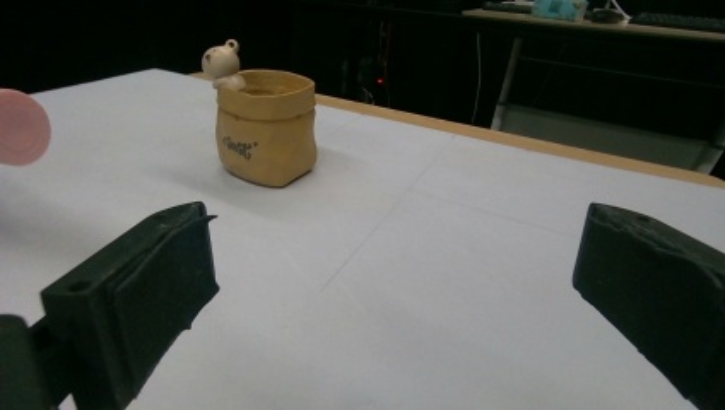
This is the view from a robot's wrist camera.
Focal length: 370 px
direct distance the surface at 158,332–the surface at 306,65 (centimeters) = 168.8
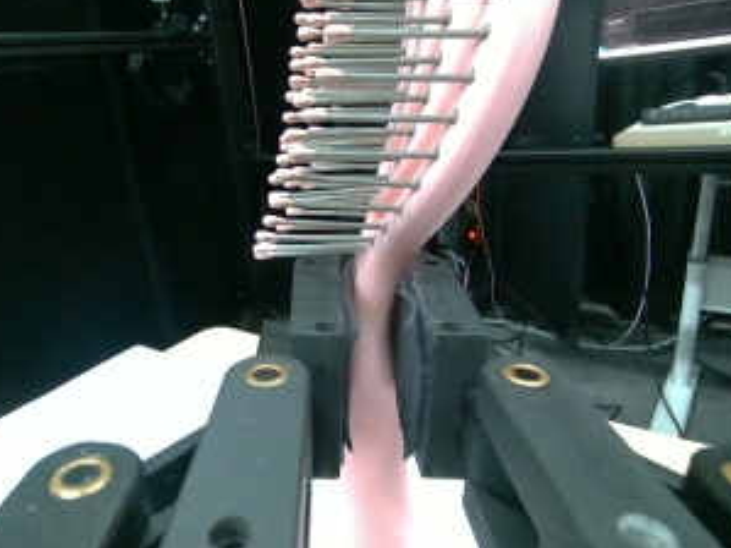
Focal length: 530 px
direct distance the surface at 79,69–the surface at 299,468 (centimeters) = 122.2
